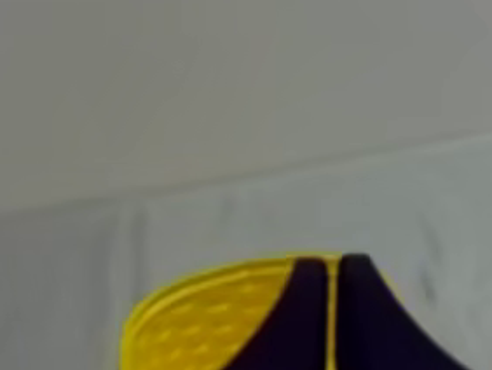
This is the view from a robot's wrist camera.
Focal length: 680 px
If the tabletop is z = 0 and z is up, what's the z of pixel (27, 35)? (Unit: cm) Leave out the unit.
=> 20.8
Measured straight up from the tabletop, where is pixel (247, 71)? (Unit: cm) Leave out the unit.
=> 12.5
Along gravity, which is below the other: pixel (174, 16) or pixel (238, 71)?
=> pixel (238, 71)
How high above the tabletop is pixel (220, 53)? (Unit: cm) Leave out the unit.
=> 15.0
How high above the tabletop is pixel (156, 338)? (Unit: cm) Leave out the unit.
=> 8.2
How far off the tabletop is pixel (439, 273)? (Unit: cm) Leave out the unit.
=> 0.0
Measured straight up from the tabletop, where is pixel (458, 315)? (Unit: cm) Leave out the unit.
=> 0.0
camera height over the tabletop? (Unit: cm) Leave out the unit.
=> 47.3
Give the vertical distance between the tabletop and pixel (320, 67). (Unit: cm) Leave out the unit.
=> 11.6
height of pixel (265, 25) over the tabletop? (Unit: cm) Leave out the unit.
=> 17.1
